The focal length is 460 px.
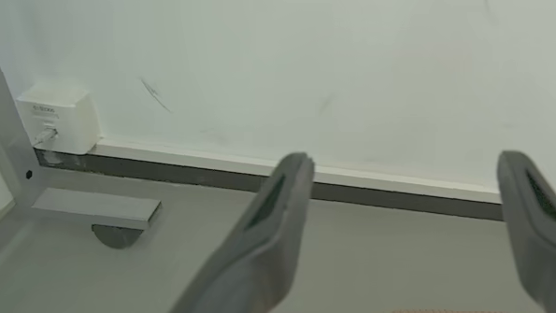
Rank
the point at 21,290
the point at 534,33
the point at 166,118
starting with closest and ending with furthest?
1. the point at 534,33
2. the point at 21,290
3. the point at 166,118

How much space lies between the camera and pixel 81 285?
70.9 cm

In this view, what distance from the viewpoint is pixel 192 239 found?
0.758 meters

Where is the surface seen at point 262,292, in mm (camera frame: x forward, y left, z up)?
(82, 2, -23)

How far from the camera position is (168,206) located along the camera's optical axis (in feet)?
2.688

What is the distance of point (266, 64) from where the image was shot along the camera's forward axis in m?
0.680

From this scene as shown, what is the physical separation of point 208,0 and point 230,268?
613mm

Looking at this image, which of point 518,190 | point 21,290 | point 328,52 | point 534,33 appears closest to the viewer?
point 518,190

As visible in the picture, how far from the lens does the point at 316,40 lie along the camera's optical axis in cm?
63.5

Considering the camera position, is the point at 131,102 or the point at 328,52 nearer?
the point at 328,52

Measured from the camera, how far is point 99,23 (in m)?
0.711

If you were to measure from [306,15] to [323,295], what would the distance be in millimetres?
392

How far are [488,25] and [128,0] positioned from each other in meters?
0.491

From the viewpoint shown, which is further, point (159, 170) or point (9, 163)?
point (159, 170)

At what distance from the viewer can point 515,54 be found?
0.565m

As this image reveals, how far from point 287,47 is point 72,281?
0.439 m

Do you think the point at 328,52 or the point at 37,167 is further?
the point at 37,167

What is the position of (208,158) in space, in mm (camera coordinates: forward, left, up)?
(808, 109, -2)

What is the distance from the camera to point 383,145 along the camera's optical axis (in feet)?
2.345

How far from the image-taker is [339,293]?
25.97 inches

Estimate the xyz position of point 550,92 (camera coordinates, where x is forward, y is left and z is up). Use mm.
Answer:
(583, -387, 90)

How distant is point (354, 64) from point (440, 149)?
199mm

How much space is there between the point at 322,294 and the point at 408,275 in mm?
132
